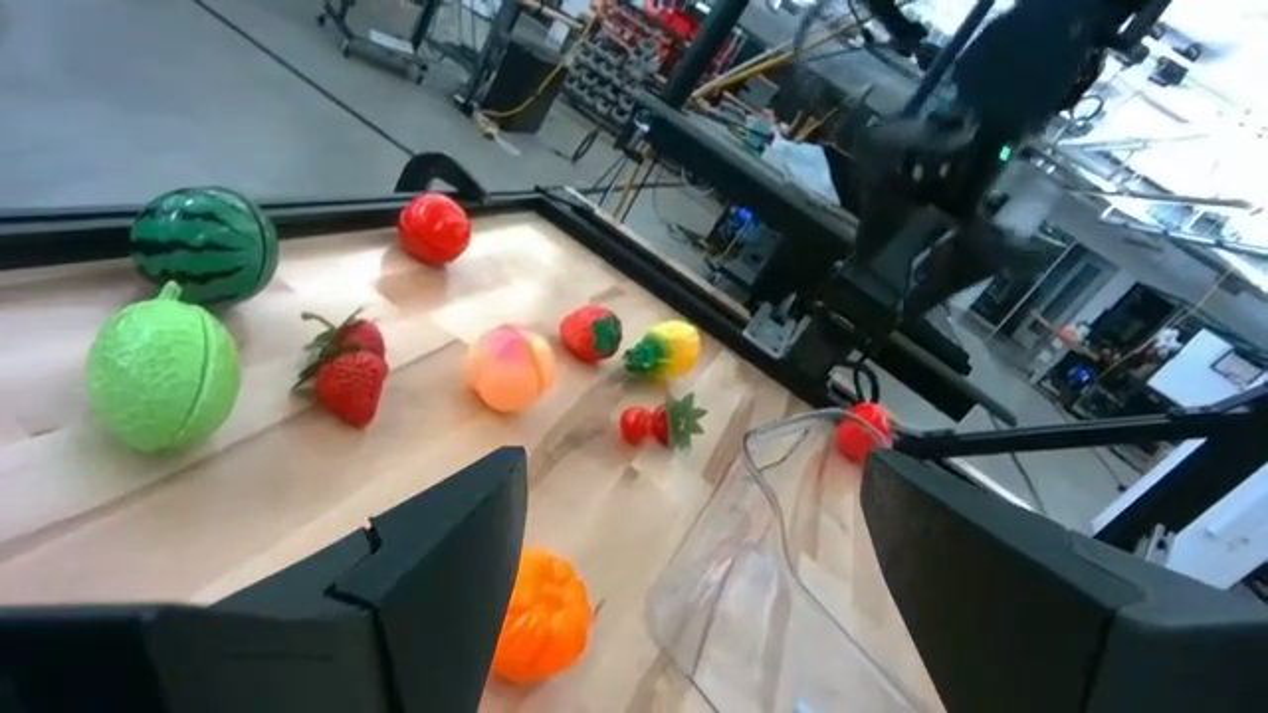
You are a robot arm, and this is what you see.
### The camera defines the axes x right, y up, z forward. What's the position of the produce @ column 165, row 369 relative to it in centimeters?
(-17.7, -0.2, 23.7)

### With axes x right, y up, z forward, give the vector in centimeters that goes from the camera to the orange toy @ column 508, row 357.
(-7.7, 0.4, 37.7)

